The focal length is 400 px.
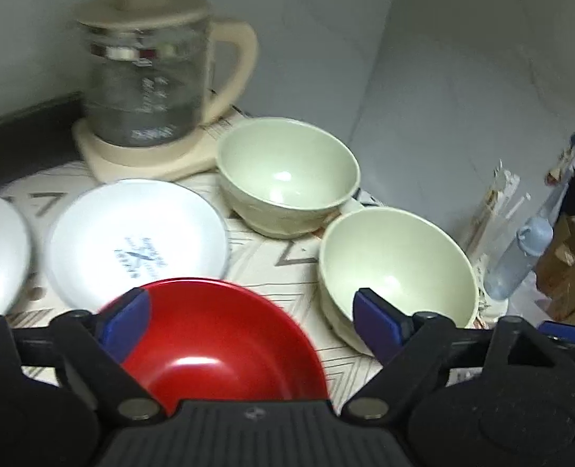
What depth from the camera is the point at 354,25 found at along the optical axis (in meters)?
0.83

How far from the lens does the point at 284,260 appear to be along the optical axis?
41.0cm

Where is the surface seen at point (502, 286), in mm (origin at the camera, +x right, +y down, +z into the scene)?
(469, 122, 759)

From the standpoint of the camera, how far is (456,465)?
0.158ft

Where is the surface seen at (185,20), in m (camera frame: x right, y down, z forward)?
(-0.097, -0.206, 0.333)

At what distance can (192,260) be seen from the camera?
389 mm

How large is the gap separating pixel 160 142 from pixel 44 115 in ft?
0.66

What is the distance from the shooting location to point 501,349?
84mm

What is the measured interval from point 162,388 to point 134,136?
26.6 centimetres

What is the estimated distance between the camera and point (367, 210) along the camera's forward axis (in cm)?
37.6

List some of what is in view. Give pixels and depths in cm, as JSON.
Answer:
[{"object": "kettle", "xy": [147, 80], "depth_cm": 35.5}, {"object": "desk", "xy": [283, 256], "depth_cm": 41.3}, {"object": "red bowl", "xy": [223, 346], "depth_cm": 29.7}]

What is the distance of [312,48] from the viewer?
792 mm

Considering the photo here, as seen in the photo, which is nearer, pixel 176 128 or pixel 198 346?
pixel 198 346

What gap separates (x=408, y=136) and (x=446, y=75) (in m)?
0.22

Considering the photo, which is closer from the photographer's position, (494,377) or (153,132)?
(494,377)

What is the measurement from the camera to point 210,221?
15.52 inches

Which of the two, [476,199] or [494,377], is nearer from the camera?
[494,377]

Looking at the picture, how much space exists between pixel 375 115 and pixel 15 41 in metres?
0.96
